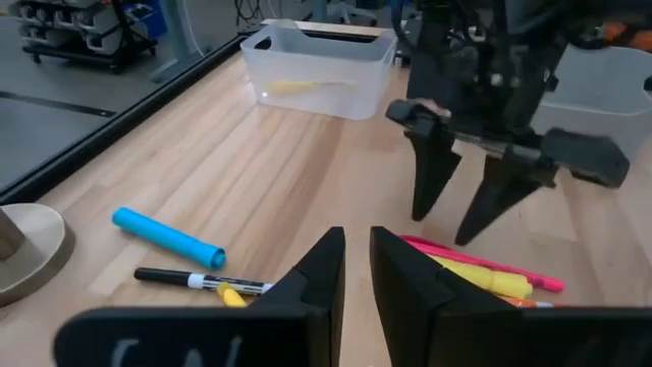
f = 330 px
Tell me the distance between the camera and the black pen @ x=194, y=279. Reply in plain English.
About 10.0 inches from the camera.
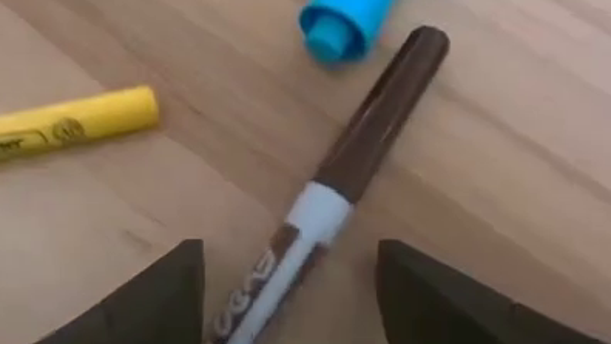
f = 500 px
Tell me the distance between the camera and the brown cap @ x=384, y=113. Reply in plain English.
About 4.5 inches from the camera.
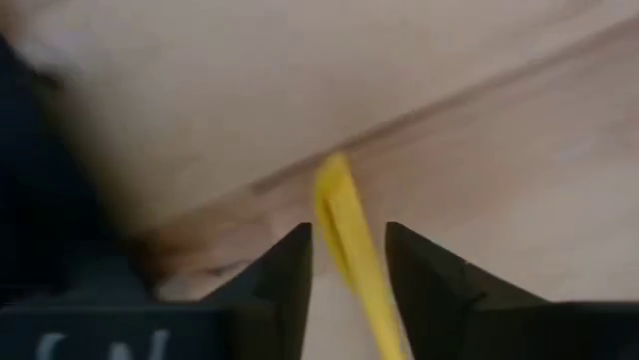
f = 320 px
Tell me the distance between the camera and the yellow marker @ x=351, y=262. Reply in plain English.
About 4.9 inches from the camera.
